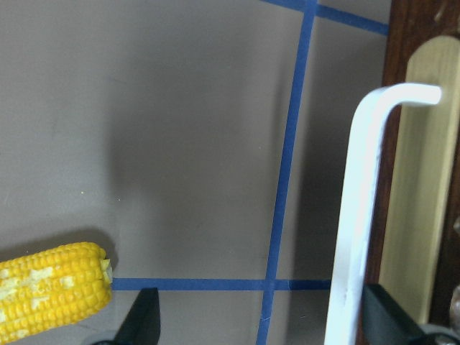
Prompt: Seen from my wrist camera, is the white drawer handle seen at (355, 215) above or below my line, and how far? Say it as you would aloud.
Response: Four centimetres up.

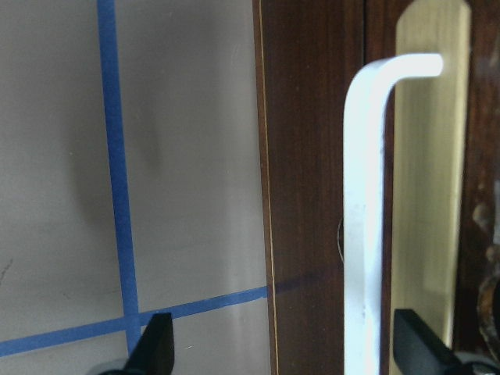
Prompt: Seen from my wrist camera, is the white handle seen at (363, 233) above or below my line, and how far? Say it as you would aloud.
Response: Five centimetres up.

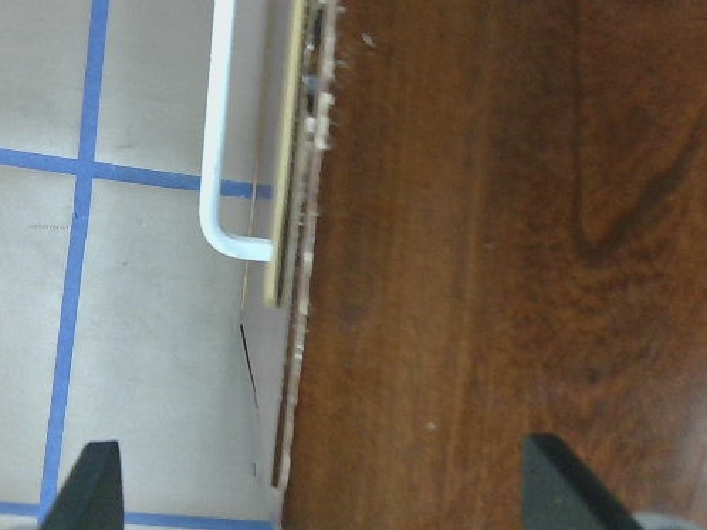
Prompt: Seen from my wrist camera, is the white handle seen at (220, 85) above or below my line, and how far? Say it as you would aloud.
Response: Ten centimetres up.

